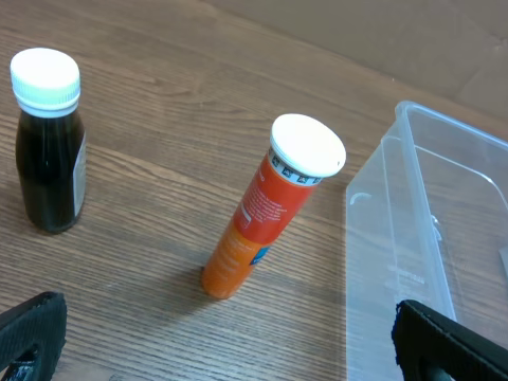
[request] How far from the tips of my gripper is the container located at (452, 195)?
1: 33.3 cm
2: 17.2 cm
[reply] 1
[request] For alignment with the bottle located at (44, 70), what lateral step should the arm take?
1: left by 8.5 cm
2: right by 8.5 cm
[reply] 1
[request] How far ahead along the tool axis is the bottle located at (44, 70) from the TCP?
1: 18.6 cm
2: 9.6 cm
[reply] 2
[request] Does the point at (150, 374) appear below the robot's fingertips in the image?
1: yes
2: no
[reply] 1
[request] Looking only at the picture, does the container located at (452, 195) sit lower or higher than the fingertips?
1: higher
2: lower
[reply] 1
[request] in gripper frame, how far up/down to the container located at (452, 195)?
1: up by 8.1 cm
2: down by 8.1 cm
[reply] 2
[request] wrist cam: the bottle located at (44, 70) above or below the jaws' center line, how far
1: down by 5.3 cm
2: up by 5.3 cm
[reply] 2
